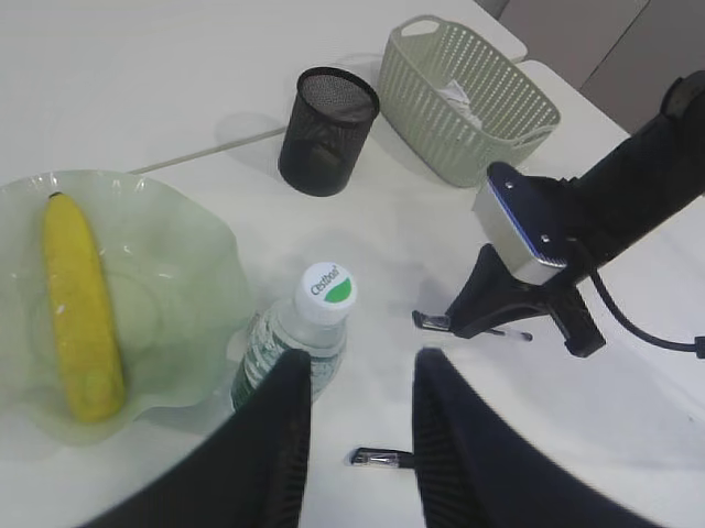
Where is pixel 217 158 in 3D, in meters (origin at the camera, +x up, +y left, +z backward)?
(0.092, 0.142, -0.565)

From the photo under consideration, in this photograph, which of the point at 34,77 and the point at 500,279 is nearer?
the point at 500,279

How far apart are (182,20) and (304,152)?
0.299m

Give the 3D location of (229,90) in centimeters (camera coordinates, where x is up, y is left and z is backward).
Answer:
(18.4, 14.5, -63.9)

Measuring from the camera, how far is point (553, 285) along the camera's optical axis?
0.377 meters

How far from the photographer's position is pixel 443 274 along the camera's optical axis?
1.854 ft

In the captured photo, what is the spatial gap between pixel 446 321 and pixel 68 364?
0.315 m

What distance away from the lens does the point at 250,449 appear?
7.9cm

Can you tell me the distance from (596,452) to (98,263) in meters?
0.453

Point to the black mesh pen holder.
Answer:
(328,131)

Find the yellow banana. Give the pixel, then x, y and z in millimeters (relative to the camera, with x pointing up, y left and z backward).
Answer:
(78, 303), at (-39, 192, -383)

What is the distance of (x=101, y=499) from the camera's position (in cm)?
35.1

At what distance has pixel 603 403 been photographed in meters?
0.529

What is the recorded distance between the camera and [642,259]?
2.261 ft

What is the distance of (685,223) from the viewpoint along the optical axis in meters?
0.770

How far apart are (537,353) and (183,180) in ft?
1.274

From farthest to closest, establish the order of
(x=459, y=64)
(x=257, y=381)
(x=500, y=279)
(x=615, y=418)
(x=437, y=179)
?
1. (x=459, y=64)
2. (x=437, y=179)
3. (x=615, y=418)
4. (x=500, y=279)
5. (x=257, y=381)

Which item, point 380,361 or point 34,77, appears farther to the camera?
point 34,77

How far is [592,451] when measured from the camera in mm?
492
